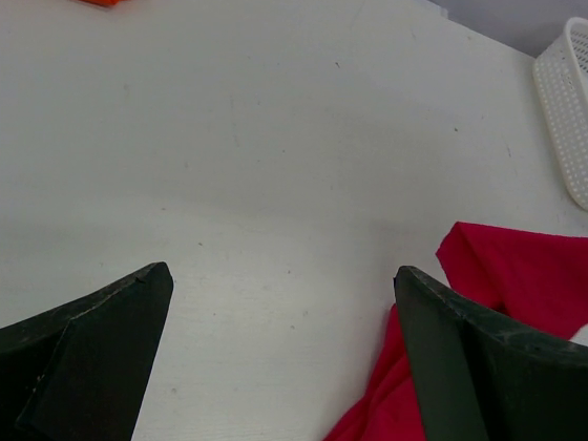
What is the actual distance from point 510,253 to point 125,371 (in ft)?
1.066

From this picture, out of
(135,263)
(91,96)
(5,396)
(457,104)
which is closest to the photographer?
(5,396)

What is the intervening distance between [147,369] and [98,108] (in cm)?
33.6

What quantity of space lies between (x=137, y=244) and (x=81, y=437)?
29.7 centimetres

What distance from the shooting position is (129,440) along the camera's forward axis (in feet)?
0.381

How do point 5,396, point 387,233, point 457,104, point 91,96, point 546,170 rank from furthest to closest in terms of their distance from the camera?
point 546,170 → point 457,104 → point 387,233 → point 91,96 → point 5,396

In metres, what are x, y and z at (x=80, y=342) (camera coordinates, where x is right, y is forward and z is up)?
(-0.047, 0.090, -0.027)

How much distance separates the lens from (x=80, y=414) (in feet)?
0.294

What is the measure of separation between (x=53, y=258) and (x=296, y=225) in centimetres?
23.1

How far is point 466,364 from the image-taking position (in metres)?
0.086

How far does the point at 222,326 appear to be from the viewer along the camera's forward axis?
0.381m

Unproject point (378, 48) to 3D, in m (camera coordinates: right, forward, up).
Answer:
(0.121, 0.592, 0.246)

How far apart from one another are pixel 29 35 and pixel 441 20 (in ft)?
1.951

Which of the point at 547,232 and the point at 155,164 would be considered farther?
the point at 547,232

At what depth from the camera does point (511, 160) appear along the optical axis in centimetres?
64.8

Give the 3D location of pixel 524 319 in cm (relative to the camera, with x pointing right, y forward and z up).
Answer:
(18.4, 32.4, -7.9)

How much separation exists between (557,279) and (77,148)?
1.403 ft

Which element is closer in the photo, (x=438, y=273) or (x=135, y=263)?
(x=135, y=263)

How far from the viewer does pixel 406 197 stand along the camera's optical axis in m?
0.527

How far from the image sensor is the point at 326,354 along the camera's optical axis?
0.416 metres

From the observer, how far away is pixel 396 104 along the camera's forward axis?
57.2 cm

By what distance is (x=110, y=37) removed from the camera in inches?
16.58

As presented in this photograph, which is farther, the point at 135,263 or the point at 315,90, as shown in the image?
the point at 315,90
